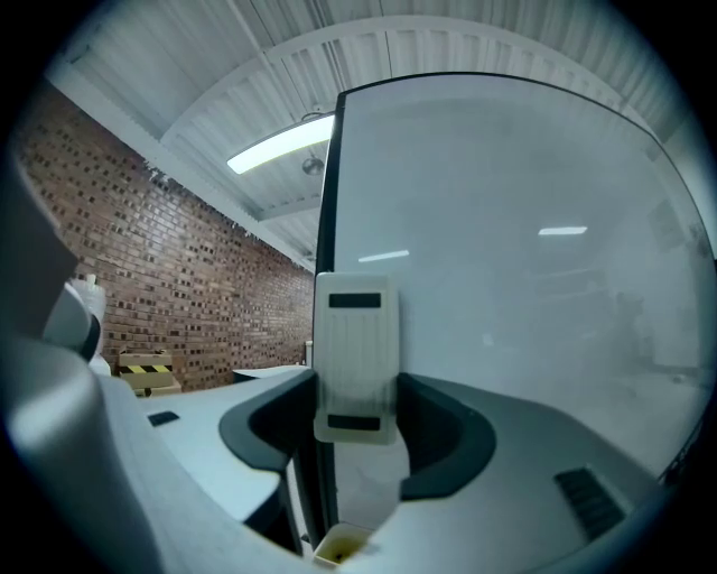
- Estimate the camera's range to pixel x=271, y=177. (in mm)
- 1827 mm
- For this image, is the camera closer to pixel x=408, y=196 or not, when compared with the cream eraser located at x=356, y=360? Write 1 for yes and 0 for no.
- 0
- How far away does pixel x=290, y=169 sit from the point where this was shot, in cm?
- 174.7 cm
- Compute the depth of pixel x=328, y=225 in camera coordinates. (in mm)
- 163 mm
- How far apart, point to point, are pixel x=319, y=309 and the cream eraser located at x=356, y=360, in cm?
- 3.5 cm
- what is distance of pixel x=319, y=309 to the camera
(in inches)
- 3.7 in
